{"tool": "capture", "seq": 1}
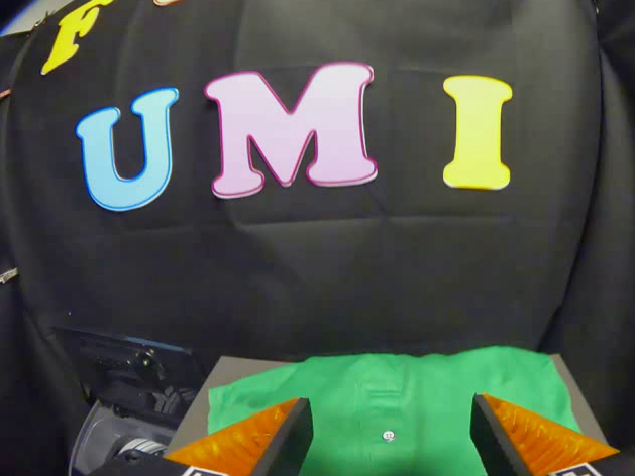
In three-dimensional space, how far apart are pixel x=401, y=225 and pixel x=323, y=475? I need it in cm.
58.2 centimetres
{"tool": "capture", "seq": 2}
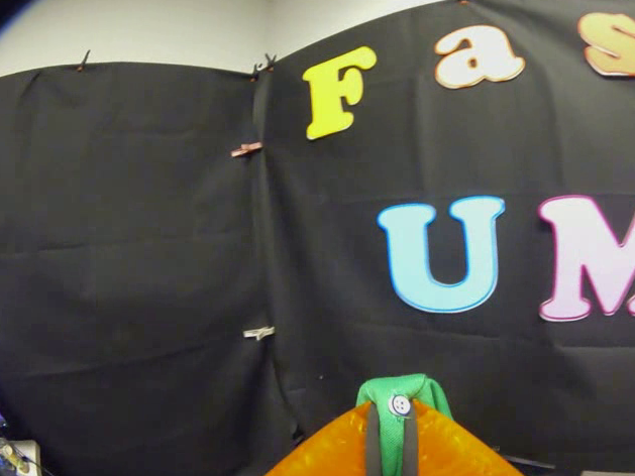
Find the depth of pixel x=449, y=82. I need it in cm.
72.8 centimetres
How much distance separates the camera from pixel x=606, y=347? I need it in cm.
46.9 centimetres
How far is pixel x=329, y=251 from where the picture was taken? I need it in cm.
98.2 centimetres
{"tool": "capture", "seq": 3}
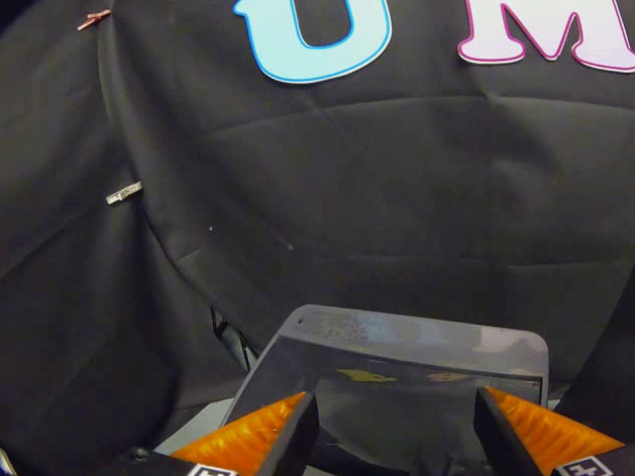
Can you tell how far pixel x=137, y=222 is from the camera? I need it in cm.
85.6 centimetres
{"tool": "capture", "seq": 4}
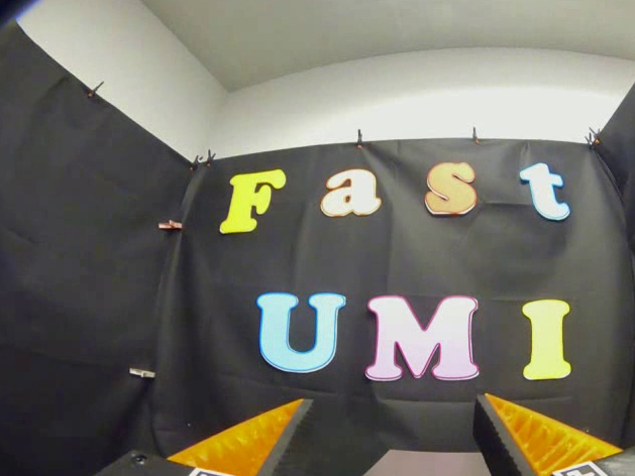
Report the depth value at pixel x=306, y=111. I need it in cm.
246.4 centimetres
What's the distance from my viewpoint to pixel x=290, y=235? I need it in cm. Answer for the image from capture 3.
77.9 centimetres
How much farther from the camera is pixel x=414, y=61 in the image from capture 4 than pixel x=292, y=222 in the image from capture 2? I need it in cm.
136.1 centimetres
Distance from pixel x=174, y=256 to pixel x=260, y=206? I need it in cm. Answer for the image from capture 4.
46.1 centimetres
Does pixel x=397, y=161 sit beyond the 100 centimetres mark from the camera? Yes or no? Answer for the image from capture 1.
no
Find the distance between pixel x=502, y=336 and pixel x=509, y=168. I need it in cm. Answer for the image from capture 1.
50.2 centimetres
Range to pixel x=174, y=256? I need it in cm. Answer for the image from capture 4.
137.0 centimetres
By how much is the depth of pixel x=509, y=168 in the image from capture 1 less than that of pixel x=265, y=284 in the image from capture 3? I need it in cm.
29.7 centimetres
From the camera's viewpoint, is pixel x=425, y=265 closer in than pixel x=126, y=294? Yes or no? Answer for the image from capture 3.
yes
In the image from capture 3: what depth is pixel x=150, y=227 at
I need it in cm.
88.5 centimetres
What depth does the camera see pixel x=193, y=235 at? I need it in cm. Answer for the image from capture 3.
87.8 centimetres
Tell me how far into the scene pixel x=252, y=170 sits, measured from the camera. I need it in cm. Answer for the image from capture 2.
119.1 centimetres
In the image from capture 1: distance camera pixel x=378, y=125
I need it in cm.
62.7 centimetres
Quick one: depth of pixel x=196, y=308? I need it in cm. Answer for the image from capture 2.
96.3 centimetres
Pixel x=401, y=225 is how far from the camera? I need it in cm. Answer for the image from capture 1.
68.0 centimetres
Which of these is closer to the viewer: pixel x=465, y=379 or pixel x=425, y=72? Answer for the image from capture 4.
pixel x=465, y=379
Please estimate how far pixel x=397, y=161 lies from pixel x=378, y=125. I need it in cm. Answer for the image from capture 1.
9.5 centimetres
